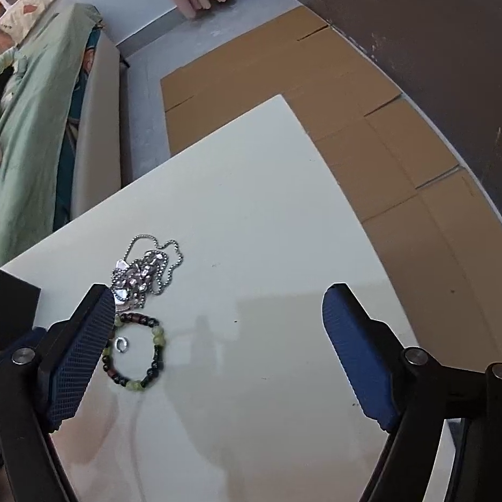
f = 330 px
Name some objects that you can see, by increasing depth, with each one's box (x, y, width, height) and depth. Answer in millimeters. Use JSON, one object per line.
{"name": "beaded bracelet", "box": [102, 313, 64, 78], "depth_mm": 225}
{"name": "silver chain necklace", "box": [110, 234, 74, 78], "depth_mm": 259}

